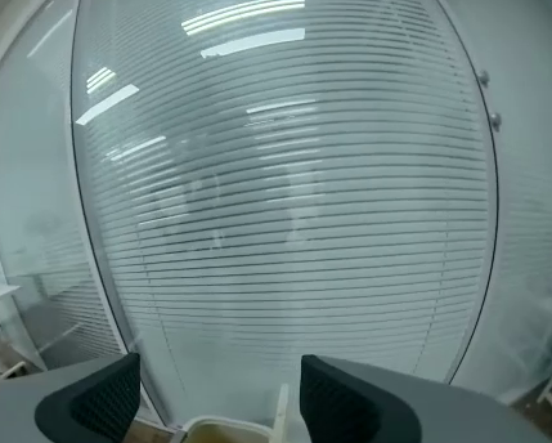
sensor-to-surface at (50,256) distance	374 mm
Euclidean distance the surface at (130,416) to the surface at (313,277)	357 mm
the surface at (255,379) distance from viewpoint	415 mm
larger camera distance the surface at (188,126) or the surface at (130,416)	The surface at (188,126)
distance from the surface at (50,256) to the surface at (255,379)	790 mm
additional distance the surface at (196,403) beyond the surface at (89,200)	70 mm
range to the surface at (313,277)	371 mm
